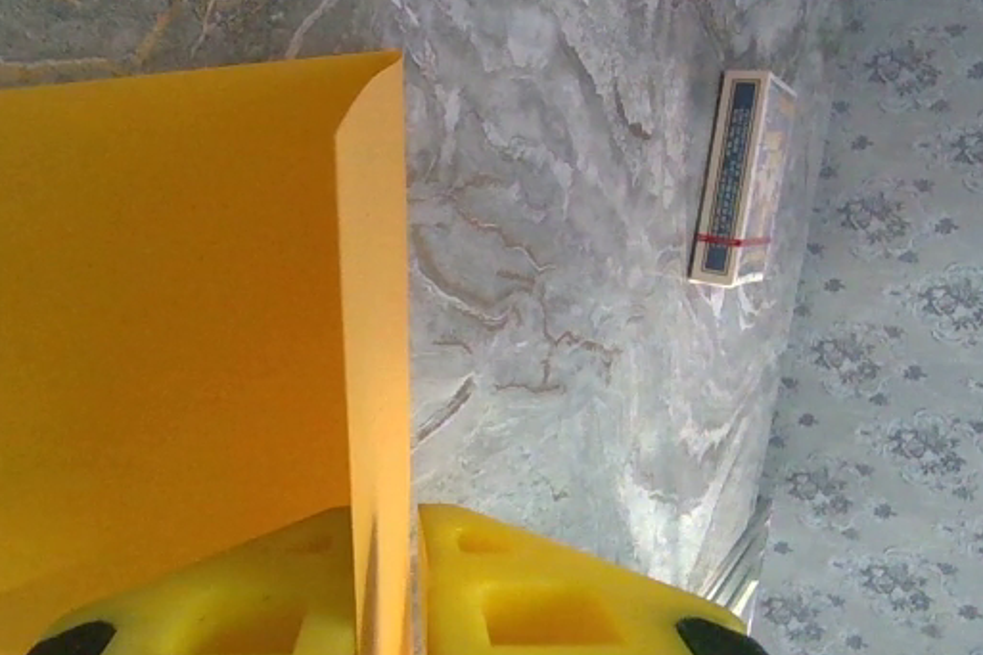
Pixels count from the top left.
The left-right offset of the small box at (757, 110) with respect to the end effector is 5.8 in to the right.
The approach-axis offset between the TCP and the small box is 9.2 in.
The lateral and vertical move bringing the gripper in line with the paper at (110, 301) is 1.5 in to the left and 1.0 in up.
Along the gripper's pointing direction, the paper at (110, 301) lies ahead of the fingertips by 0.7 in.
